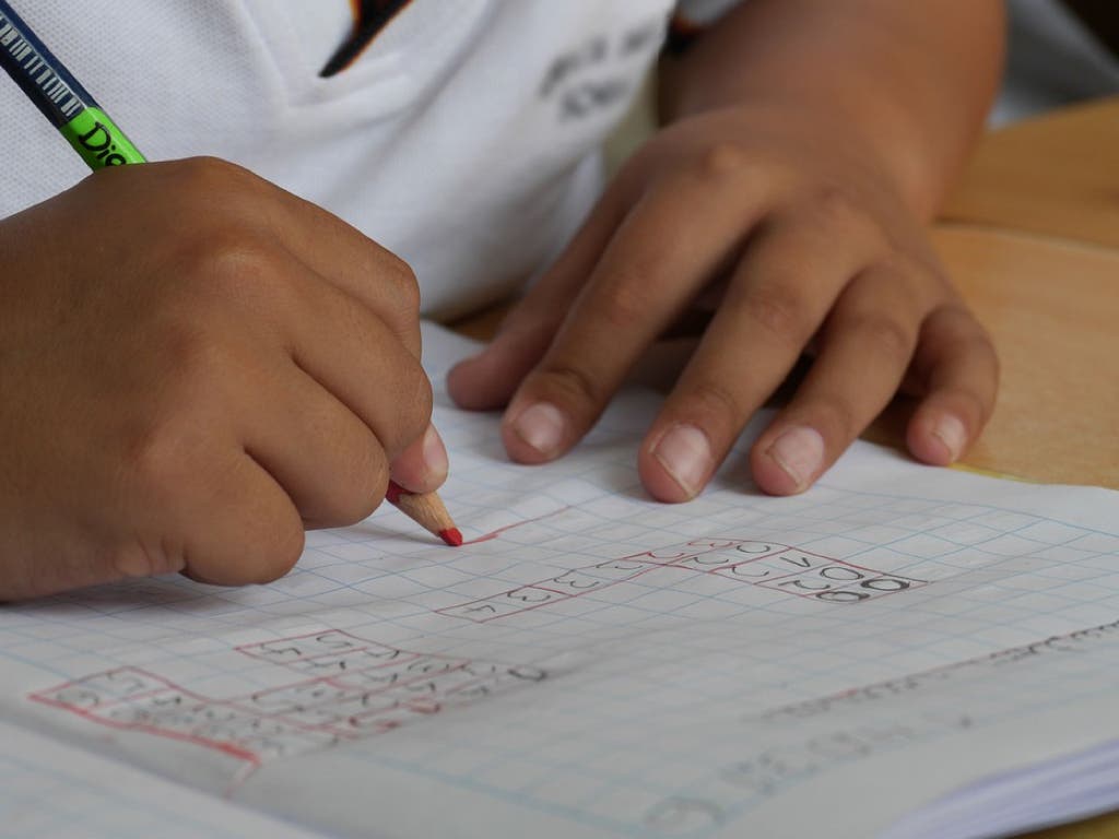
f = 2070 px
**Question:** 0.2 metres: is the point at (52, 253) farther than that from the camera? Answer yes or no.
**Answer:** Yes

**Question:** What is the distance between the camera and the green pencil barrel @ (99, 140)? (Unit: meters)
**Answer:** Roughly 0.297 metres

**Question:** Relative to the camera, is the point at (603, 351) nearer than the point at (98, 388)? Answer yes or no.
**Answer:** No

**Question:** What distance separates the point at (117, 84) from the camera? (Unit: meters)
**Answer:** Roughly 0.344 metres

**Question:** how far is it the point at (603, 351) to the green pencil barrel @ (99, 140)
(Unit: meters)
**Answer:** Roughly 0.096 metres

